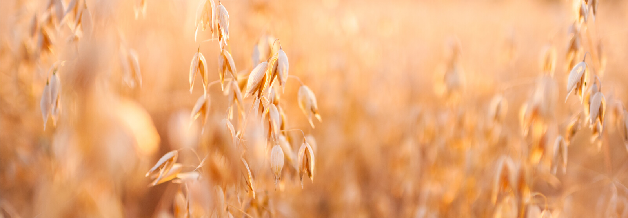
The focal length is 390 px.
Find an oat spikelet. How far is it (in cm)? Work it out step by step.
Location: (597, 117)
Endpoints: (597, 92), (597, 150)
Size in the image = 150 - 92 = 58 px
Actual size: about 2.6 cm
Distance from the camera = focal length * actual size / size in the image = 390 * 2.6 / 58 = 17.5 cm
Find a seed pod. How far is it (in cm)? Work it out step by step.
Location: (55, 97)
Endpoints: (55, 68), (55, 125)
Size in the image = 125 - 68 = 57 px
Actual size: about 2.3 cm
Distance from the camera = focal length * actual size / size in the image = 390 * 2.3 / 57 = 15.7 cm
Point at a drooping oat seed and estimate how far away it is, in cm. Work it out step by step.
Location: (46, 103)
Endpoints: (44, 130), (47, 81)
Size in the image = sqrt((47 - 44)^2 + (130 - 81)^2) = 49 px
Actual size: about 2.0 cm
Distance from the camera = focal length * actual size / size in the image = 390 * 2.0 / 49 = 15.9 cm
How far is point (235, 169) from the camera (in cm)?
14.1
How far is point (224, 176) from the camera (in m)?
0.148
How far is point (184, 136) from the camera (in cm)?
16.3
